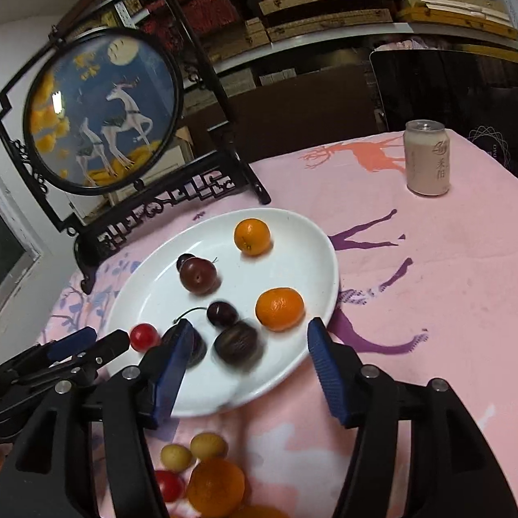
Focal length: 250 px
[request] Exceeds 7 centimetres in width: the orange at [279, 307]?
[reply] no
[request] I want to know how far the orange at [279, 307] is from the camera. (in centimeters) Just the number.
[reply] 18.9
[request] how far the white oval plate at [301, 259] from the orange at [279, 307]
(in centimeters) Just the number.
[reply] 7.8
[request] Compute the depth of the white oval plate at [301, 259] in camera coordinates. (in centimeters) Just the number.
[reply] 25.1
